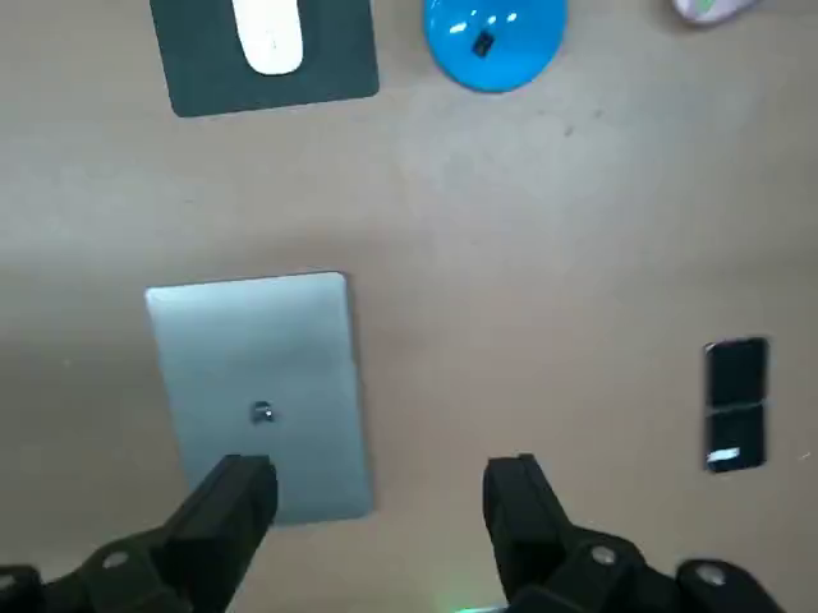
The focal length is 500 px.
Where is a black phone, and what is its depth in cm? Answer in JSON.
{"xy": [735, 404], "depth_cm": 59.0}
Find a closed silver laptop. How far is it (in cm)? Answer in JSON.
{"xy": [260, 390], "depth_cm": 55.0}
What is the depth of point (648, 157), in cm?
52.1
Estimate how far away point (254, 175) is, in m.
0.509
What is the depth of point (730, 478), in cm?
61.4
